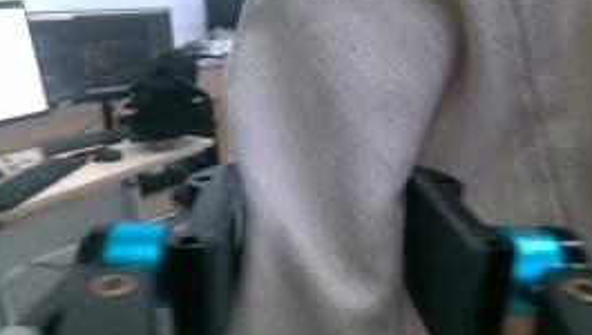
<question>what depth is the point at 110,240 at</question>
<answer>~8.0 cm.</answer>
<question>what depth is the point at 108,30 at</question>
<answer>~176.8 cm.</answer>
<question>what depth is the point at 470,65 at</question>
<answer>~11.0 cm.</answer>
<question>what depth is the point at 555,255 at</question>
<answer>~7.8 cm.</answer>
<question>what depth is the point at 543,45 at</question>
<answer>~11.3 cm.</answer>
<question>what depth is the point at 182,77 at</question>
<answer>~162.8 cm.</answer>
